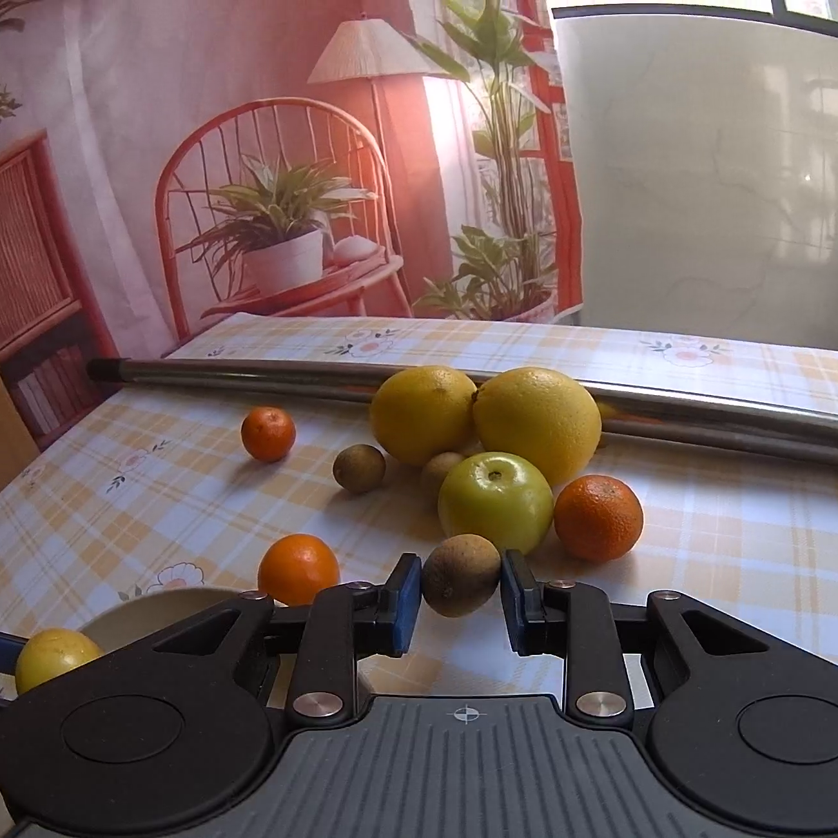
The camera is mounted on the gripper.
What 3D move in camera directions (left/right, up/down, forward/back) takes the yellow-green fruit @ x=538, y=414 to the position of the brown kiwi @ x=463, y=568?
34 mm to the left / 48 mm down / 86 mm back
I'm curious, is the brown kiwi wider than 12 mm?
Yes
